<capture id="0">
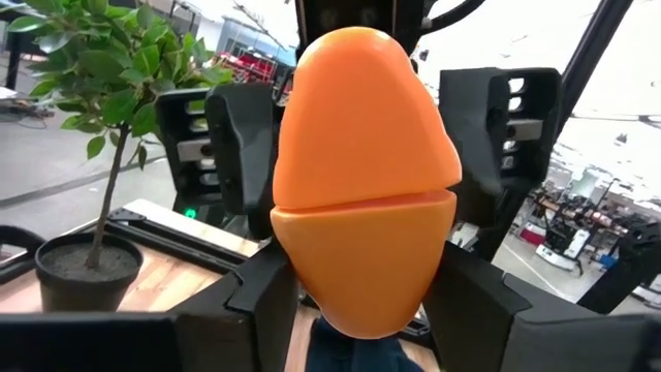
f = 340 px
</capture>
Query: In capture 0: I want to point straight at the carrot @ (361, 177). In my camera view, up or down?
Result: Go up.
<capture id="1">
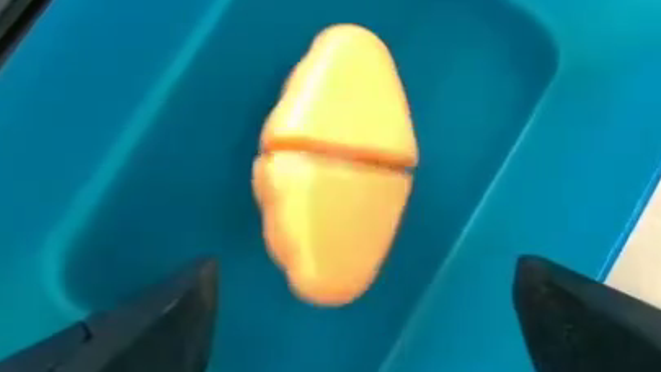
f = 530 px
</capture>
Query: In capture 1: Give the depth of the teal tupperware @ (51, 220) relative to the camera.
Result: 155 mm from the camera.
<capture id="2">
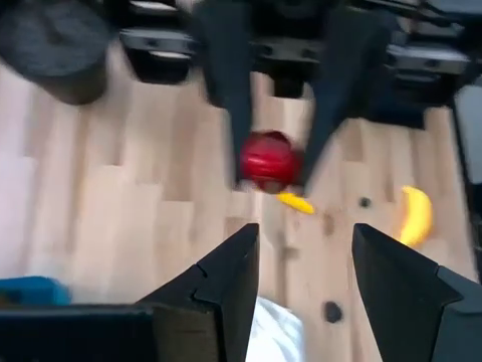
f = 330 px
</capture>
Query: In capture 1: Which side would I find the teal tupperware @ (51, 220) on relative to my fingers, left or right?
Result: The answer is left.
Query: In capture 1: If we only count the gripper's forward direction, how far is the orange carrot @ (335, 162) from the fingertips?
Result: Something like 33 mm.
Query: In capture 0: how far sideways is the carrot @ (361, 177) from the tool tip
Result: Approximately 3 mm left.
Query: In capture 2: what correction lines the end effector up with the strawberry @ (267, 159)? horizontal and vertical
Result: About 15 mm left and 24 mm up.
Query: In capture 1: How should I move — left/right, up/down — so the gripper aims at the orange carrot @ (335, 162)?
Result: The move is 9 mm left and 16 mm up.
